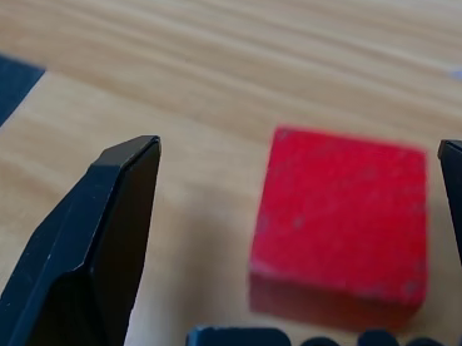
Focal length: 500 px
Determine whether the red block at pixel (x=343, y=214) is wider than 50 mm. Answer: No
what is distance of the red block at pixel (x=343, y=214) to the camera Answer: Its depth is about 11.8 cm.
